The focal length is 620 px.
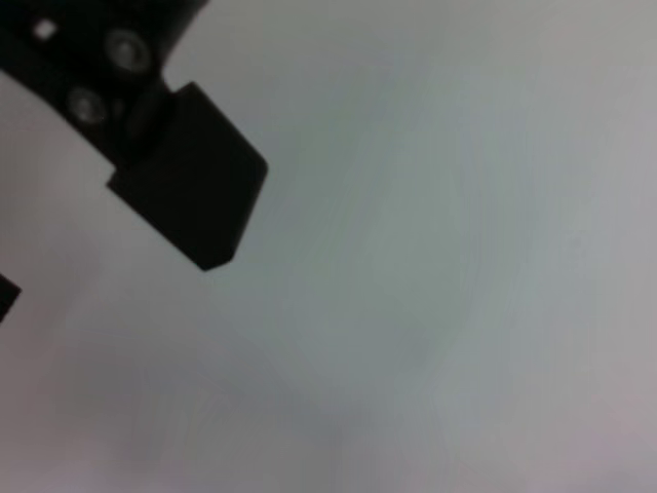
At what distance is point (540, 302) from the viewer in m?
0.18

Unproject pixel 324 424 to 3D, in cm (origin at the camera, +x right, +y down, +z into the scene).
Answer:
(0.1, 5.4, 19.3)

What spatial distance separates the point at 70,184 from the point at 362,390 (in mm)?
110

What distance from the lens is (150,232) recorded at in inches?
7.60

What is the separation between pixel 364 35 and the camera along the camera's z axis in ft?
0.59

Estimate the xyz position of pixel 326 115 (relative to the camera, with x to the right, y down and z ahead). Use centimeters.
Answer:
(0.1, -4.0, 18.4)

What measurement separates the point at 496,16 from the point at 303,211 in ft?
0.25

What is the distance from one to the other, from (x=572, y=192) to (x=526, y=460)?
0.08 metres

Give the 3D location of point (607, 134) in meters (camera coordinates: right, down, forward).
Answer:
(0.079, -0.033, 0.176)

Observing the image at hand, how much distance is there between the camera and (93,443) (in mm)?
202

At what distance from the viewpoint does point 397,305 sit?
187 millimetres

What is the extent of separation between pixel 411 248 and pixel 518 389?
0.172 feet

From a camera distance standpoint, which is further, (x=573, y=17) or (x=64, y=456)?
(x=64, y=456)

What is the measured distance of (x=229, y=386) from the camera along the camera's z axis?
7.69 inches

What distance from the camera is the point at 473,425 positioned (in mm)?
188

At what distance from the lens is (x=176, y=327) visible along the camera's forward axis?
0.20m

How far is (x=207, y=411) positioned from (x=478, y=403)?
3.27 inches

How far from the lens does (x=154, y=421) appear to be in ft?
0.65

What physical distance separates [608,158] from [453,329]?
65 millimetres
